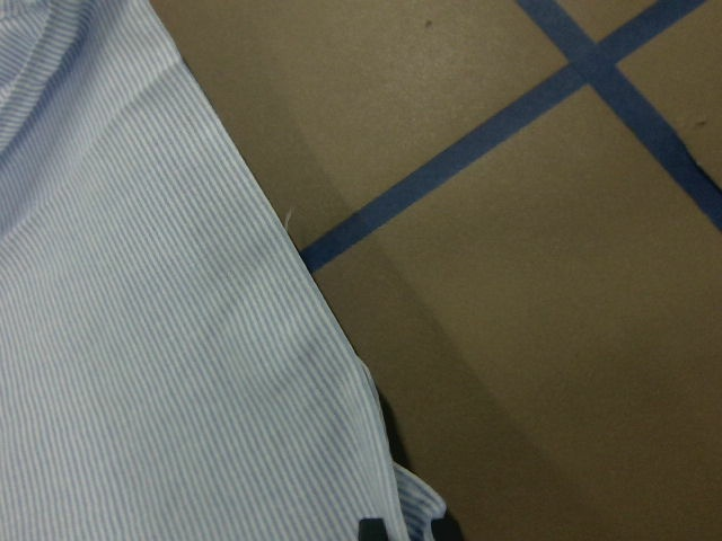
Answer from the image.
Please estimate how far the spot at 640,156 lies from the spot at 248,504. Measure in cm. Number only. 17.2
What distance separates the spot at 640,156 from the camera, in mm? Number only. 166
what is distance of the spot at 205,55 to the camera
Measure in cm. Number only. 22.7
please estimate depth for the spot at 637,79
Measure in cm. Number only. 17.1
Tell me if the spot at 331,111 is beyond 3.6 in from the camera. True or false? true
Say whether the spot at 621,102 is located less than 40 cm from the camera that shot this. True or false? true
